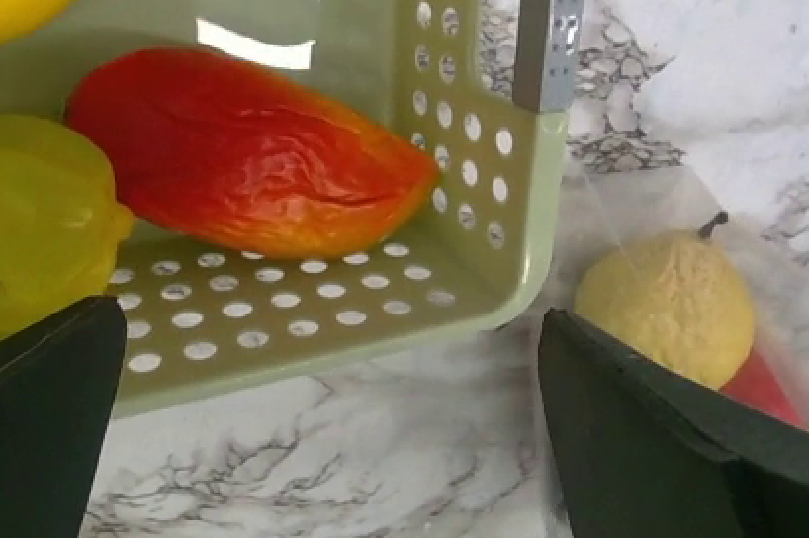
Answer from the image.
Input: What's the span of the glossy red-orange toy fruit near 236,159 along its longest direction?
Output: 107 millimeters
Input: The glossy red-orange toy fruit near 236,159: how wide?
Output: 52 millimeters
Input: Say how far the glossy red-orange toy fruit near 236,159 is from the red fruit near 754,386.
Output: 239 millimeters
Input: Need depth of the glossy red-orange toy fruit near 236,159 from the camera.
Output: 212 millimeters
